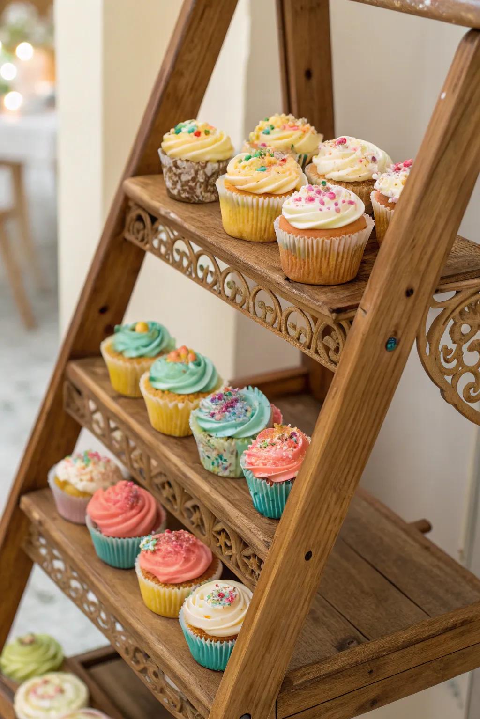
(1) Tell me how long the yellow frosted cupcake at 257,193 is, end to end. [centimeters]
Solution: 7.4 centimeters
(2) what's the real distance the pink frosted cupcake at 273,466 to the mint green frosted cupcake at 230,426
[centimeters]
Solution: 7.6 centimeters
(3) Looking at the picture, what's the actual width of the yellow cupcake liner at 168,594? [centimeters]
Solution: 6.7 centimeters
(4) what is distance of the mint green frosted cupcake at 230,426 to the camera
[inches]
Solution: 44.3 inches
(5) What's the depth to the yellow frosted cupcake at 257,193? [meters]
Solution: 1.062 meters
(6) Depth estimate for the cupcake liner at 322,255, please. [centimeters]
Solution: 97.9 centimeters
